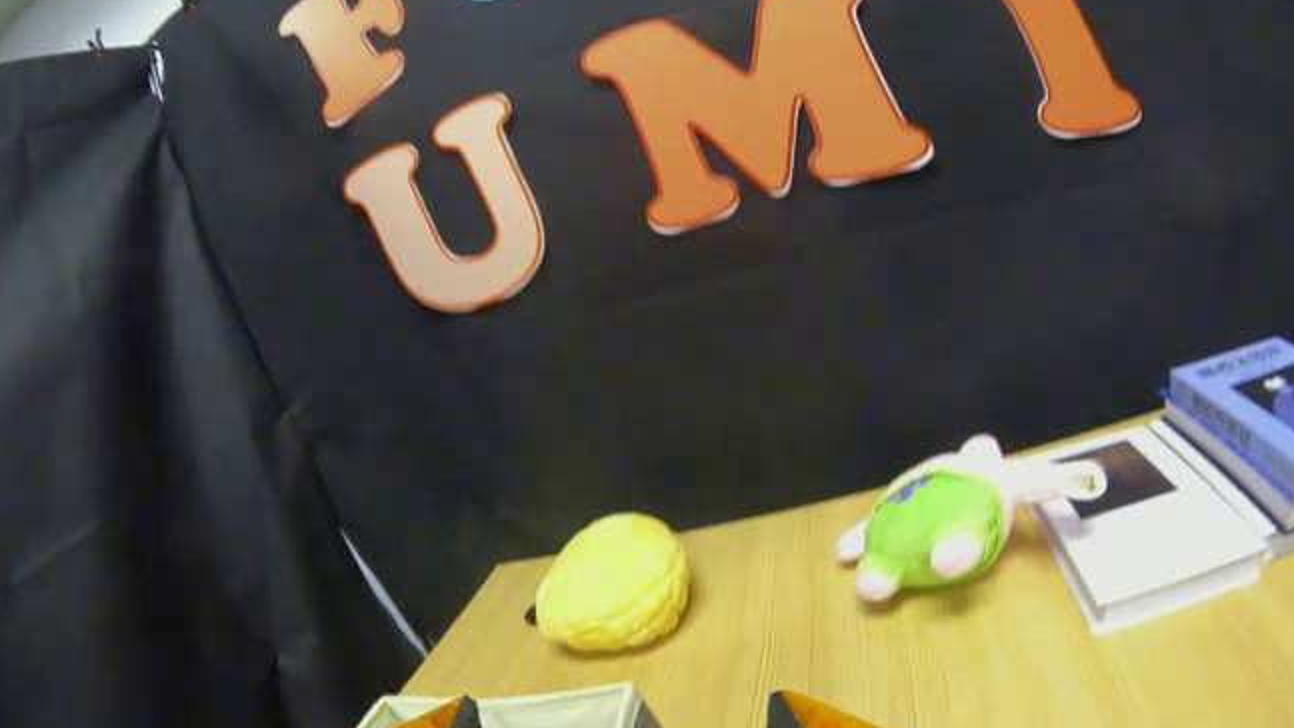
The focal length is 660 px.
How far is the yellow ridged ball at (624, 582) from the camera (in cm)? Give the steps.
True span ≈ 13.8 cm
Edges: (543, 582), (687, 582)
Span in pixels = 687 - 543 = 144 px
Distance = focal length × true span / span in pixels = 660 × 13.8 / 144 = 63.2 cm
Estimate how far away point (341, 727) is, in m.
0.938
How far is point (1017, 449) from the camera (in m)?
0.711
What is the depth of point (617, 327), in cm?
84.0
